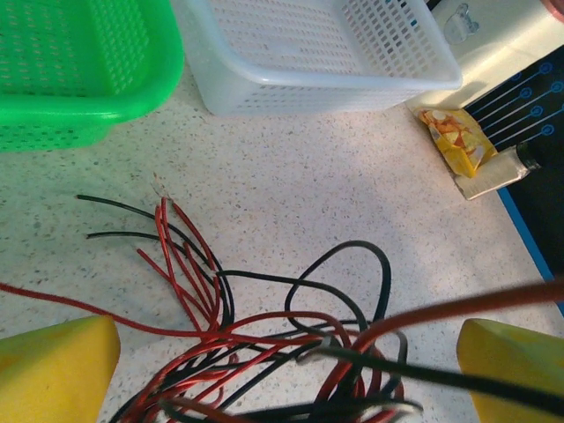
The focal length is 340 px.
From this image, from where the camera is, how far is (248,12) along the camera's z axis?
0.418 meters

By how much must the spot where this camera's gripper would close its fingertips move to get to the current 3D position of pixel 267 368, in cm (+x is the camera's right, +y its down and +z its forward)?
(-1.2, 8.7, 16.9)

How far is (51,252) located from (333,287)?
9.34 inches

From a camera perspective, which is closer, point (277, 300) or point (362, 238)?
point (277, 300)

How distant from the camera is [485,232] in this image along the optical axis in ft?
1.686

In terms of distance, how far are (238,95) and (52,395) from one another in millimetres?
259

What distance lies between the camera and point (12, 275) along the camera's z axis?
21.5cm

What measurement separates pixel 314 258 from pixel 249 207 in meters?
0.081

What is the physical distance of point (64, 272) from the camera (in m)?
0.230

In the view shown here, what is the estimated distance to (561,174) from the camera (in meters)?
0.559

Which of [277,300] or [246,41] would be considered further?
[246,41]

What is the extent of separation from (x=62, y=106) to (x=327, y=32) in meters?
0.414

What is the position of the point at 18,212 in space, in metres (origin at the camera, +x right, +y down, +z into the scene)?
(-0.178, 0.001, 0.229)

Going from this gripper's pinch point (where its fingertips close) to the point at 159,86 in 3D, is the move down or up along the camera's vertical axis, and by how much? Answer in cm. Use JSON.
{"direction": "up", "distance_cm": 11.0}

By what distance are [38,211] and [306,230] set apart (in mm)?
223

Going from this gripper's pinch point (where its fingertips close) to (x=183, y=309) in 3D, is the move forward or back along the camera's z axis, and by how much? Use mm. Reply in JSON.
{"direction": "forward", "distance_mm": 166}

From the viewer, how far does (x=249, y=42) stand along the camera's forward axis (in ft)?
1.313

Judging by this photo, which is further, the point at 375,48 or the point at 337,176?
the point at 375,48

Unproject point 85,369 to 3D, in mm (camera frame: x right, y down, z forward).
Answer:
(-47, 38, 81)

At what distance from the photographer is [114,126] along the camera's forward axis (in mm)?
286

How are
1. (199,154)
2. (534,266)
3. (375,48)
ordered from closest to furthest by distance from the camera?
1. (199,154)
2. (375,48)
3. (534,266)

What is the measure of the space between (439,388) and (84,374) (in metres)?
0.375

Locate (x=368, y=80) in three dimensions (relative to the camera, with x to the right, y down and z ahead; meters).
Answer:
(0.079, -0.118, 0.309)

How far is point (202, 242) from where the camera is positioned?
282 mm

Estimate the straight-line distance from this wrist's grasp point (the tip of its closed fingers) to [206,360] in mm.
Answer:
171

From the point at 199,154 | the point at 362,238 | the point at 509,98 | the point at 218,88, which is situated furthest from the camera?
the point at 509,98

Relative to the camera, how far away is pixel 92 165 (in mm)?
266
